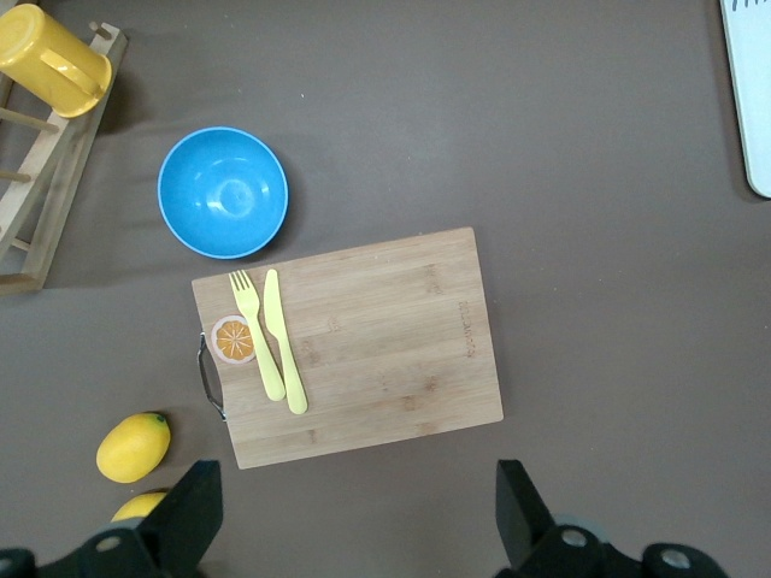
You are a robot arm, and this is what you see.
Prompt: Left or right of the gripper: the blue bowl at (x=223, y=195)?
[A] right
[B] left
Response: B

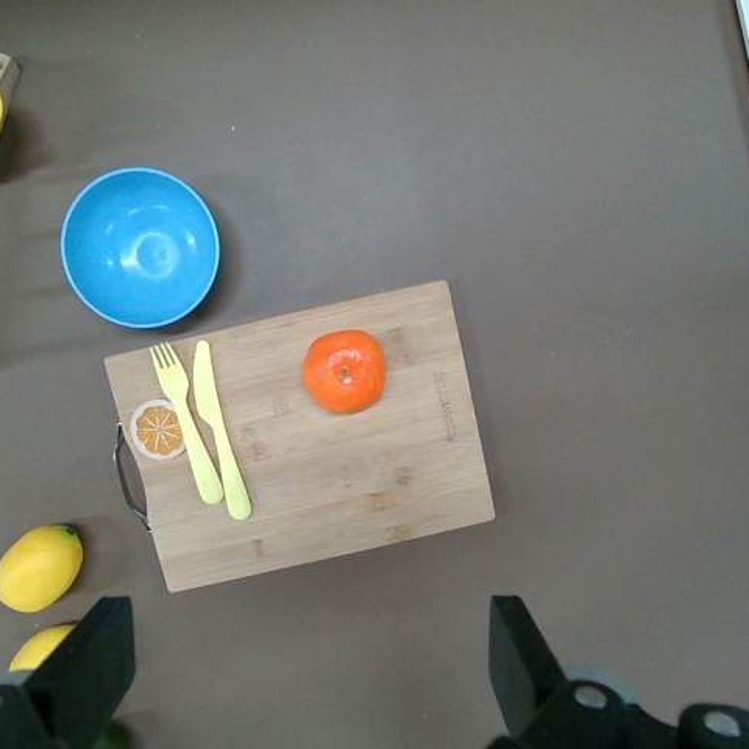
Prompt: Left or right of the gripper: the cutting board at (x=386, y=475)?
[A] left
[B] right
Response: B

